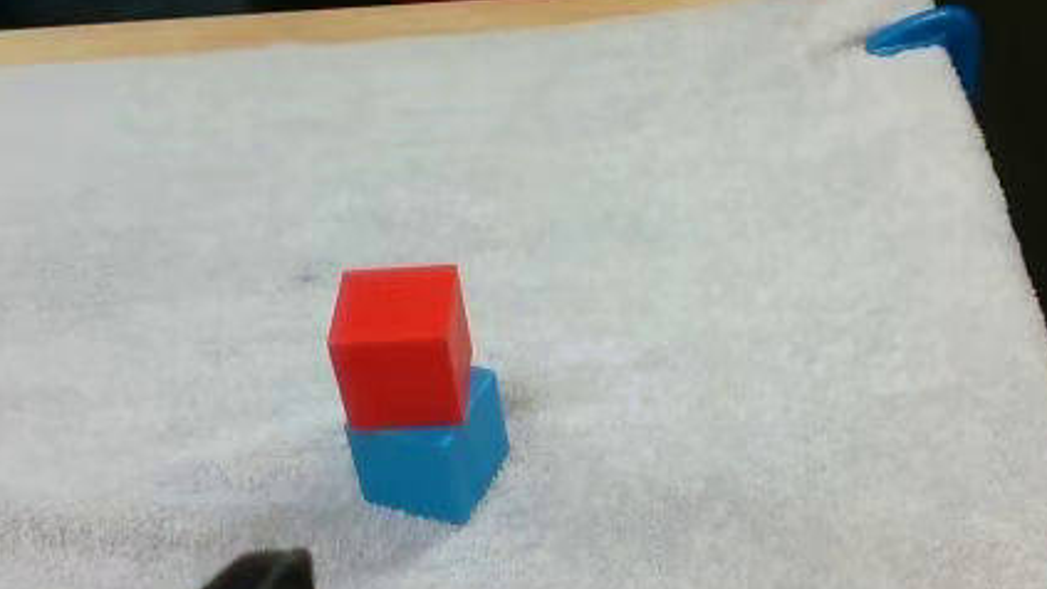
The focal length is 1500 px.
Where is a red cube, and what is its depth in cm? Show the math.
Location: (399, 325)
Edges: (394, 267), (404, 425)
Size in pixels = √((404 - 394)² + (425 - 267)²) = 158 px
True size ≈ 5.3 cm
Distance = focal length · true size / size in pixels = 1500 · 5.3 / 158 = 50.3 cm
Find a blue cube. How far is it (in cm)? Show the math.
Location: (431, 473)
Edges: (365, 497), (502, 428)
Size in pixels = √((502 - 365)² + (497 - 428)²) = 153 px
True size ≈ 5.3 cm
Distance = focal length · true size / size in pixels = 1500 · 5.3 / 153 = 52.0 cm
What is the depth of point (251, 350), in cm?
59.8
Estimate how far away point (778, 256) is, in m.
0.622
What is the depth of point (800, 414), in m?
0.551
